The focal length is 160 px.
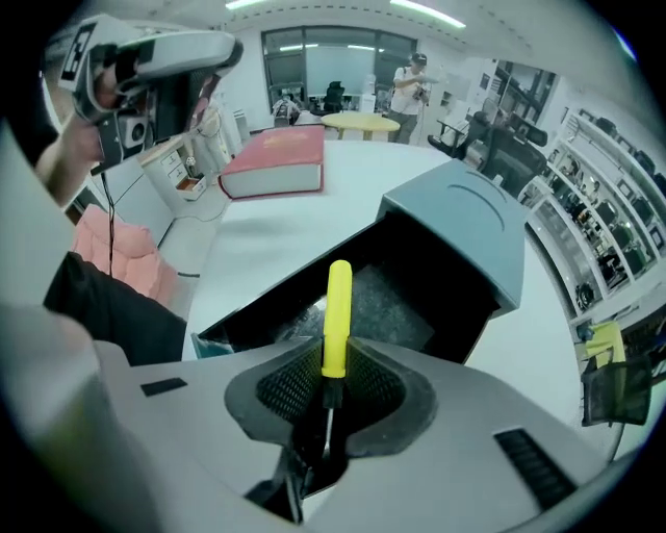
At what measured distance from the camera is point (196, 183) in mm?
1722

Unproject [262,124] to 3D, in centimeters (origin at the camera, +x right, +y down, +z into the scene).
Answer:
(-180.7, -354.1, 307.9)

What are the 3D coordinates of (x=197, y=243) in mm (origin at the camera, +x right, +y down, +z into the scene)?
(-1431, -204, 1354)

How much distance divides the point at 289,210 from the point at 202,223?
196.0 cm

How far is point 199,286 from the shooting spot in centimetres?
17.0

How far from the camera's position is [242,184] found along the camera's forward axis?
236mm

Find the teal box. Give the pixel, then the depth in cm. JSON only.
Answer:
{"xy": [458, 228], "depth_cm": 11.8}

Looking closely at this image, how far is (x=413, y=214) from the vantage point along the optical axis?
0.126m

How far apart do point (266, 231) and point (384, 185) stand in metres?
0.238

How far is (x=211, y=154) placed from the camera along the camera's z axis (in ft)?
5.187

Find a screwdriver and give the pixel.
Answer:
[336,312]

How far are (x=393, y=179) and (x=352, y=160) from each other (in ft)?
0.384

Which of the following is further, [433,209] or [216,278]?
[216,278]

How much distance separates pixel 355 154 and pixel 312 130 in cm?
12.6

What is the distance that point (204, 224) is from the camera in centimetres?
148.9

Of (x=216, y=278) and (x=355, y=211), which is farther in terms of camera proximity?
(x=355, y=211)

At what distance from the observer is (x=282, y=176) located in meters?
0.242

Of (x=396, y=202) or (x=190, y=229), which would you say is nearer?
(x=396, y=202)

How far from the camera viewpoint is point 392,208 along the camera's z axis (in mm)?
139
